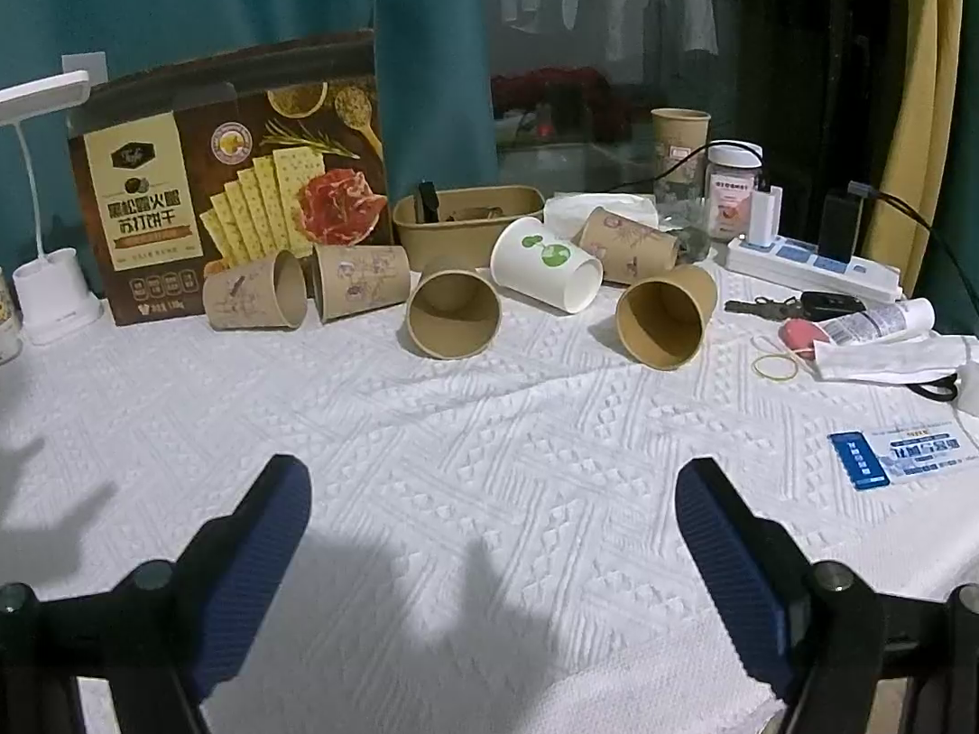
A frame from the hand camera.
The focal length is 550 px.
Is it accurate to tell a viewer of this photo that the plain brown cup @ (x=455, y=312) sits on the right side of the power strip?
no

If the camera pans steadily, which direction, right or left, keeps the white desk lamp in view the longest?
left

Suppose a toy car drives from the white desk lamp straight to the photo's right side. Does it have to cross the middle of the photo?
yes

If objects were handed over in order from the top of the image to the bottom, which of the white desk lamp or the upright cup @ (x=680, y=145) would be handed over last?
the white desk lamp

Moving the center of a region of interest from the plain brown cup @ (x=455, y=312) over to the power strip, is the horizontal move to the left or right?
right

